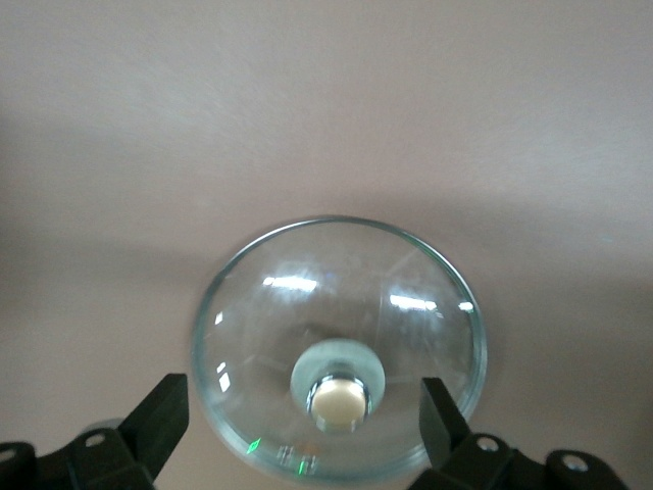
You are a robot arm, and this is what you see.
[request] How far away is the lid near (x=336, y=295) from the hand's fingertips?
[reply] The lid near (x=336, y=295) is located 15.4 centimeters from the end effector's fingertips.
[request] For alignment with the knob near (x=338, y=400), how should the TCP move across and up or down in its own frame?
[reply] The in-plane displacement from the gripper axis to the knob near (x=338, y=400) amounts to 1.6 centimeters right and 5.2 centimeters down.
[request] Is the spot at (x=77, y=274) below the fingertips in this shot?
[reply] No.
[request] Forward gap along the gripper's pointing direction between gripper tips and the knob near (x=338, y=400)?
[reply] Depth-wise, along the approach, the knob near (x=338, y=400) lies in front of the fingers by 10.6 centimeters.
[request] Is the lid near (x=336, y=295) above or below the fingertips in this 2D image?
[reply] The lid near (x=336, y=295) appears above the fingertips in the 2D image.
